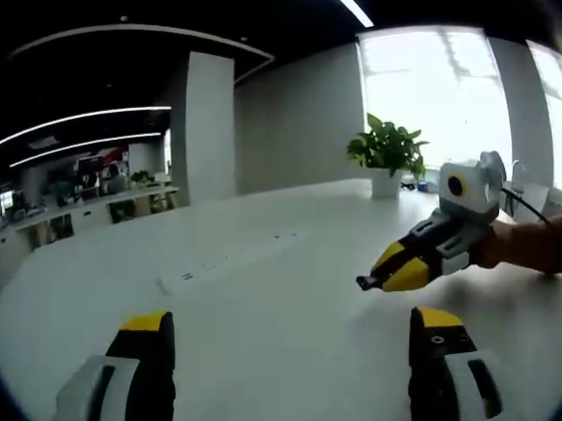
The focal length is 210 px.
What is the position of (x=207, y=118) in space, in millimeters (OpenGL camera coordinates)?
(-912, 1137, -2321)

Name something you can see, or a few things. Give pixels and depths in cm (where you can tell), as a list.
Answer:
- white pillar (207,130): 235.7 cm
- bright window (437,95)
- forearm (543,244)
- potted plant (389,154): 73.5 cm

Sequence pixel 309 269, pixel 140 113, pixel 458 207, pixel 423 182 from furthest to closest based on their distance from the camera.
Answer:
pixel 140 113, pixel 423 182, pixel 309 269, pixel 458 207

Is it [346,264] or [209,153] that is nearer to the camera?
[346,264]

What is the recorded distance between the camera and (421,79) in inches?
63.63

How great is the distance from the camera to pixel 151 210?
3.612 m

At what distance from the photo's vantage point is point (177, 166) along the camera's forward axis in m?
2.469

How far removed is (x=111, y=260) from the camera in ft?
1.046

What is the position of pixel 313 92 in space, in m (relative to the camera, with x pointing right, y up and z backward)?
(0.429, 1.590, -2.504)

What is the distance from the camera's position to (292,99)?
2.742 m

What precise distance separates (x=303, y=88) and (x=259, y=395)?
122.11 inches

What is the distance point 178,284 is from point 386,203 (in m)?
0.722

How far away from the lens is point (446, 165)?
181 millimetres

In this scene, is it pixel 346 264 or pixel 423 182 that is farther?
pixel 423 182

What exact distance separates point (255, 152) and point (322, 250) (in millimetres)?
3305

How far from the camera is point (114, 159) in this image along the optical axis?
4520 mm

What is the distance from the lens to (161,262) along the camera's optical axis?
325mm

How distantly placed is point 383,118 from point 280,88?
162.3cm
